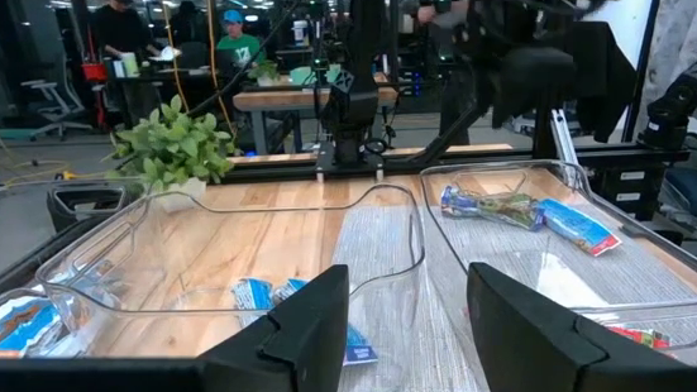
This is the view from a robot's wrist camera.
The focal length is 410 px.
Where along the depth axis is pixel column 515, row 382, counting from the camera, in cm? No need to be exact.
7 centimetres.

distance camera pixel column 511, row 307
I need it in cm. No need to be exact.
8 centimetres.

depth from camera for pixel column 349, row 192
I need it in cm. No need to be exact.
69 centimetres.

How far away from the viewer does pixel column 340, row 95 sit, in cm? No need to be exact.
69 centimetres.

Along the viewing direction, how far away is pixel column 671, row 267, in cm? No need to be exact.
42 centimetres.

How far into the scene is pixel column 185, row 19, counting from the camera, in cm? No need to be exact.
385 centimetres.

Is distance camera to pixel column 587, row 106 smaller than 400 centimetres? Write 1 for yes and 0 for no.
1

